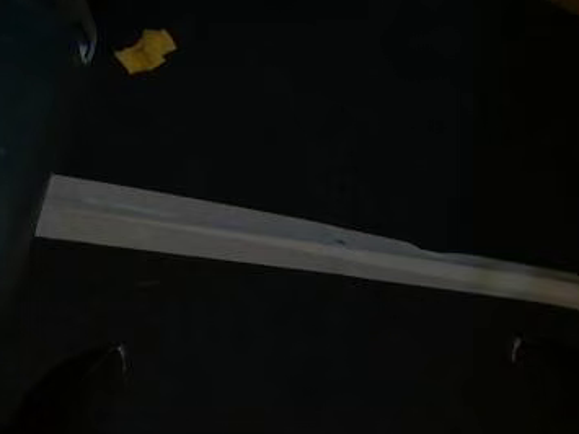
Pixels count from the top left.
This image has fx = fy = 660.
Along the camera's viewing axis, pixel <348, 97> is 54.9 cm out.
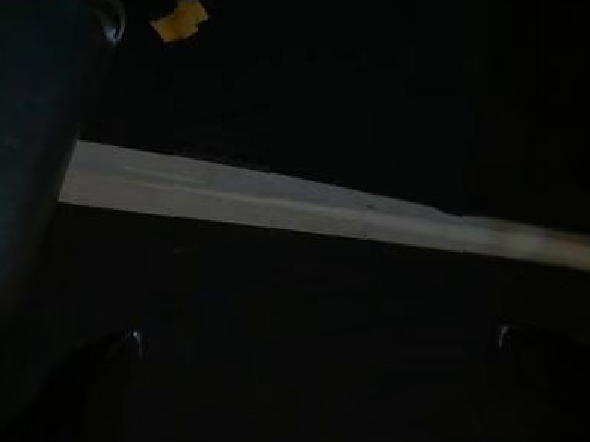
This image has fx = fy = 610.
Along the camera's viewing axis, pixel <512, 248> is 60.4 cm out.
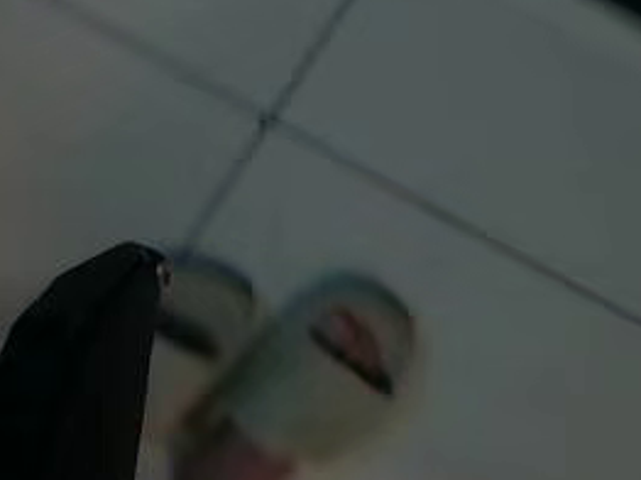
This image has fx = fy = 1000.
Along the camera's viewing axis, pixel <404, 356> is 83.8 cm out.
